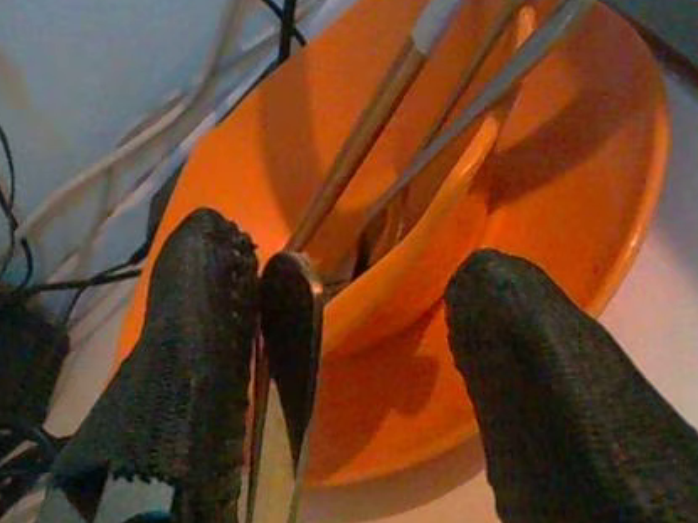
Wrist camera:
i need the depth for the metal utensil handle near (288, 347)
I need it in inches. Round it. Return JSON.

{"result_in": 4}

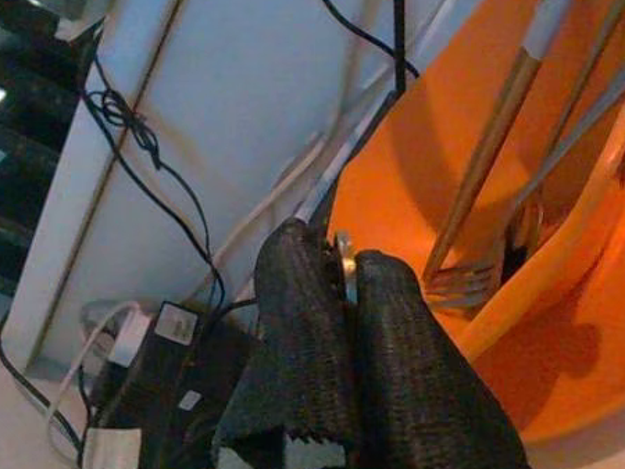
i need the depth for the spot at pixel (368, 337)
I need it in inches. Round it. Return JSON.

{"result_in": 3}

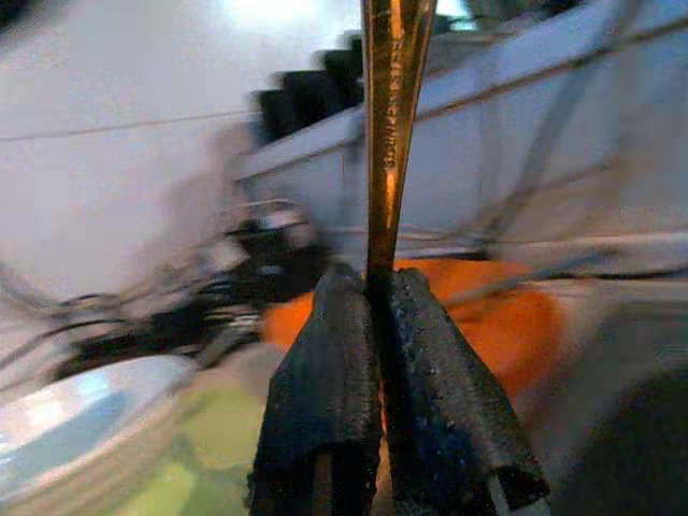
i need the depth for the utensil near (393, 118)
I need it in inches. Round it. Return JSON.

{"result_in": 3}

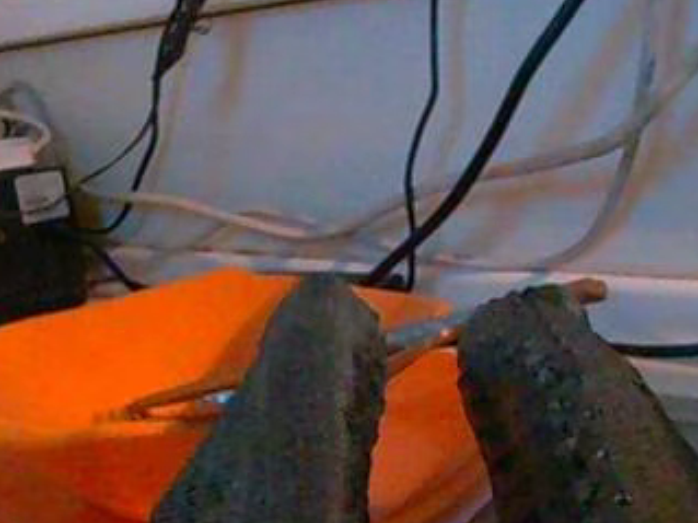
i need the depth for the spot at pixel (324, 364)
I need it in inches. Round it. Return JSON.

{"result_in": 3}

